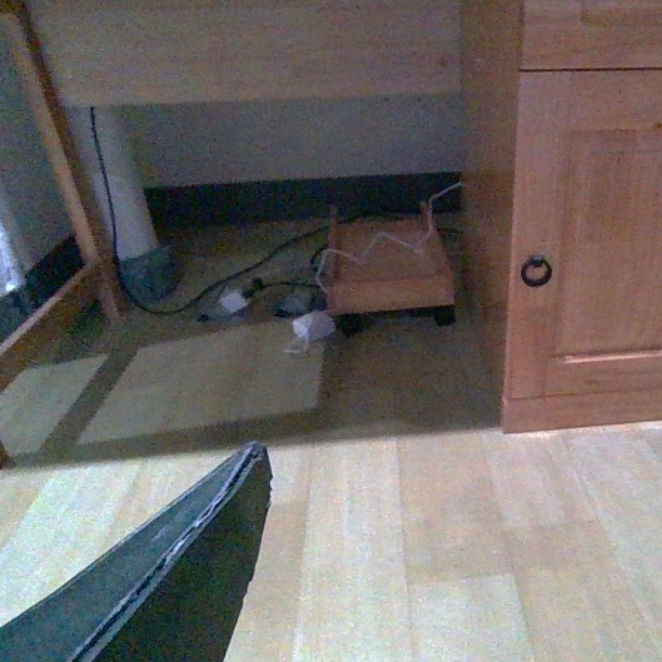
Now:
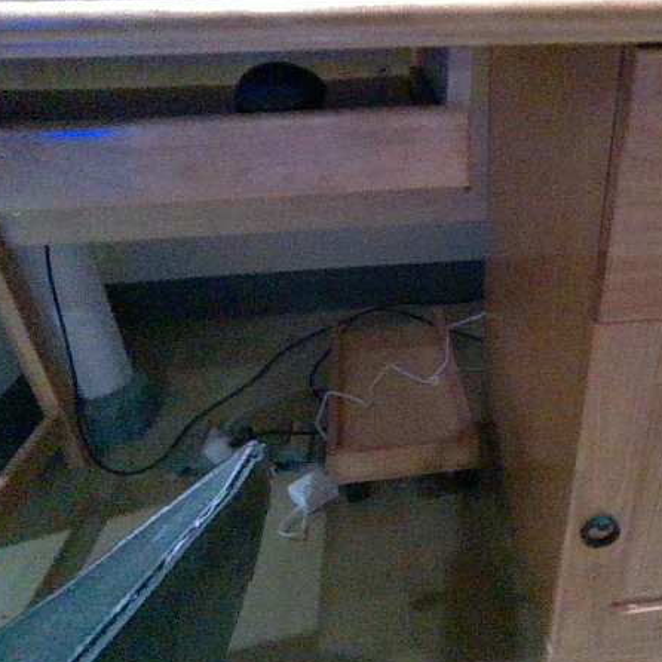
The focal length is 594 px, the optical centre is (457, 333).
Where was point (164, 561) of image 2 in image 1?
on the gripper
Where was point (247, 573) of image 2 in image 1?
on the gripper
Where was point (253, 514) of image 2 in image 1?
on the gripper
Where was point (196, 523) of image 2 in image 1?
on the gripper
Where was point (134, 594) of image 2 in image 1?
on the gripper
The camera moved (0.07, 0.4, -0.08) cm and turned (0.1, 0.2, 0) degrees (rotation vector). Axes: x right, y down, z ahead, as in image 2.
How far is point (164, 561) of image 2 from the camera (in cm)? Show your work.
Same point in image 1: it moves with the camera, so can't triangulate
Depth by eye ≈ 7.1 cm
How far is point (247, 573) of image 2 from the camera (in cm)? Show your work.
Same point in image 1: it moves with the camera, so can't triangulate
Depth by eye ≈ 9.2 cm
